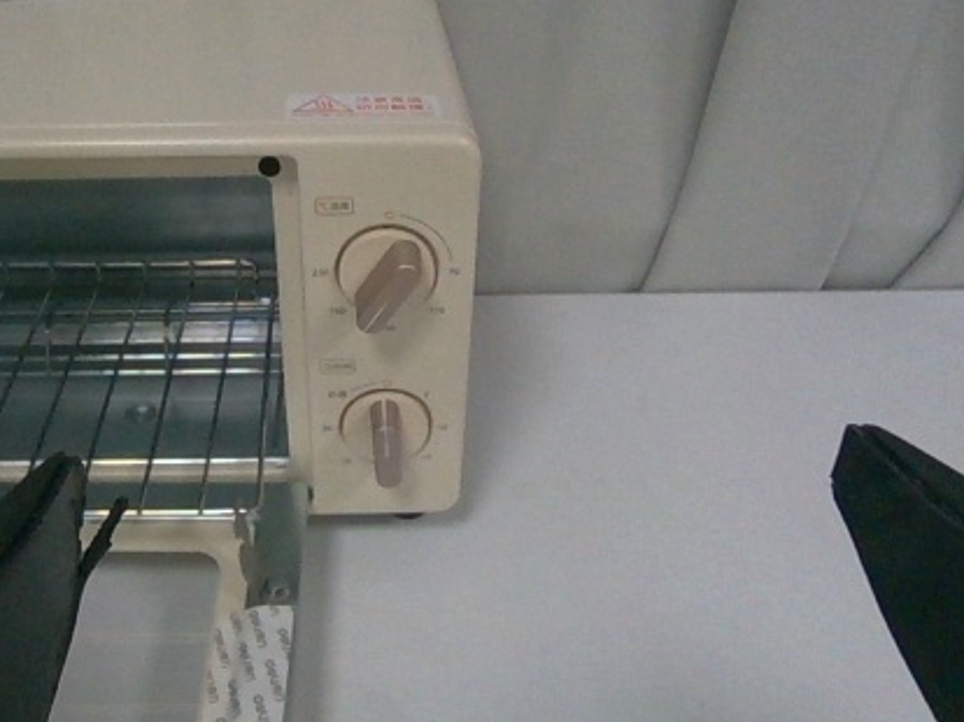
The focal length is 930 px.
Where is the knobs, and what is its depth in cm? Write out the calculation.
Pixel: (392, 282)
Edge pixels: (351, 297), (424, 240)
Size in pixels = √((424 - 351)² + (297 - 240)²) = 93 px
True size ≈ 3.5 cm
Depth = focal length × true size / size in pixels = 930 × 3.5 / 93 = 35.0 cm
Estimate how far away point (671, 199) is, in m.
0.553
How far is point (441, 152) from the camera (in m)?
0.312
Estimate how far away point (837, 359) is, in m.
0.540
